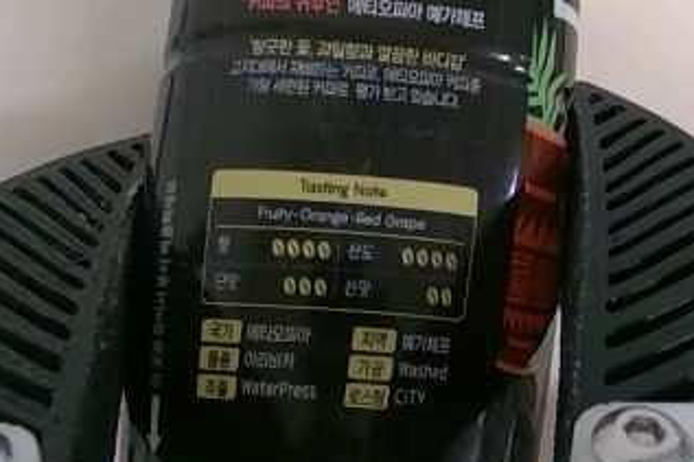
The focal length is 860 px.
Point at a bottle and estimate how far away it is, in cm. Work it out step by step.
Pixel: (351, 222)
Edges: (166, 58), (566, 89)
Size in pixels = sqrt((566 - 166)^2 + (89 - 58)^2) = 401 px
Actual size ≈ 5.0 cm
Distance from the camera = focal length * actual size / size in pixels = 860 * 5.0 / 401 = 10.7 cm
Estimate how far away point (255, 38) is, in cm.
10.2
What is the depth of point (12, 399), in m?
0.076
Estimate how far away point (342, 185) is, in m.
0.098
